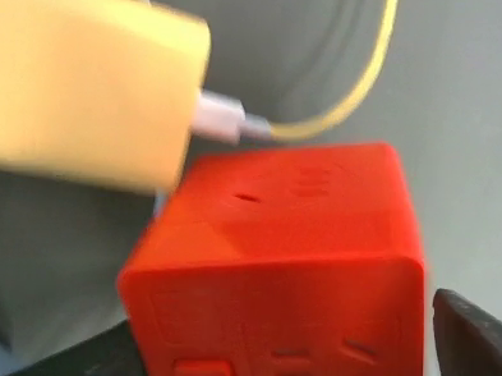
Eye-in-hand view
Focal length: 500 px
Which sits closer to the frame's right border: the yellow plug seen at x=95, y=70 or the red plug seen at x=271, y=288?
The red plug.
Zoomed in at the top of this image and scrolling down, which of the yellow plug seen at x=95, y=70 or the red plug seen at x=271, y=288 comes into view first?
The yellow plug.
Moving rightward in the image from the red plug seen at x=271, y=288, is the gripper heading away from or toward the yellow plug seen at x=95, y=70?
Away from.
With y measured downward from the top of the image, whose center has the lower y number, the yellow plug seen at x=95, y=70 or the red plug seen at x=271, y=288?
The yellow plug.
